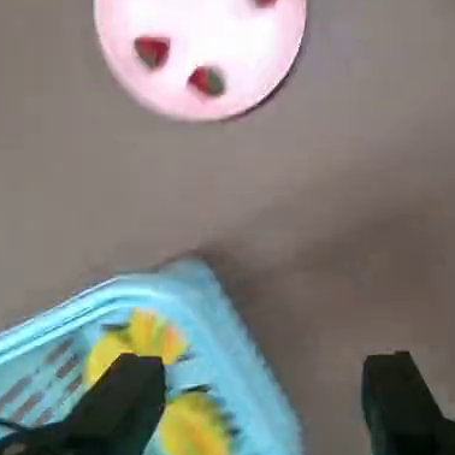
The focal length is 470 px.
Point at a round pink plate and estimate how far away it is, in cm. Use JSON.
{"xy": [201, 9], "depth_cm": 45.3}
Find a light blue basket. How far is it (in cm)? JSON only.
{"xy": [22, 376], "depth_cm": 42.8}
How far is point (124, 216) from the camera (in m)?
0.51
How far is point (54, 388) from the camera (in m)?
0.46
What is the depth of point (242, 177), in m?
0.50
